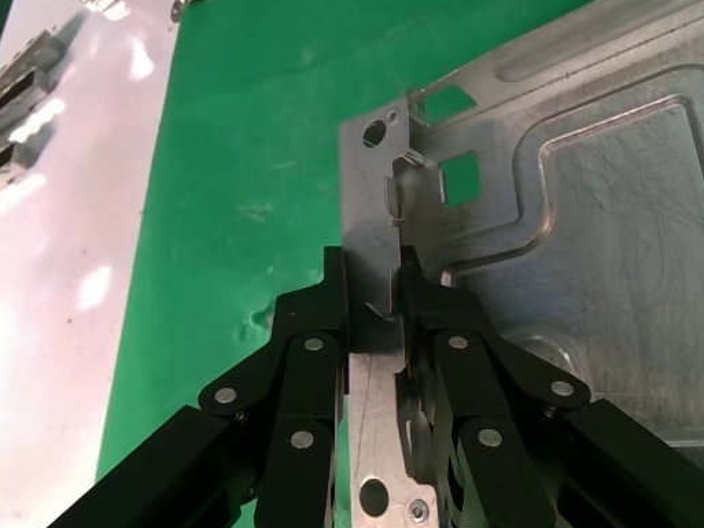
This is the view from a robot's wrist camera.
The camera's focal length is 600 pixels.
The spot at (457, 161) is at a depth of 20.0 cm.
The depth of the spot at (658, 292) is 15.8 cm.
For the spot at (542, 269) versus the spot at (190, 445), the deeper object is the spot at (542, 269).
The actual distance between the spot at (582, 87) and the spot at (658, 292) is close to 6.7 cm.
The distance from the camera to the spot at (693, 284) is 15.5 cm.
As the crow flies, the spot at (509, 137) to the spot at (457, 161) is 1.8 cm.
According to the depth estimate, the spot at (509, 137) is 19.2 cm from the camera.
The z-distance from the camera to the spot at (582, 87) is 18.4 cm.
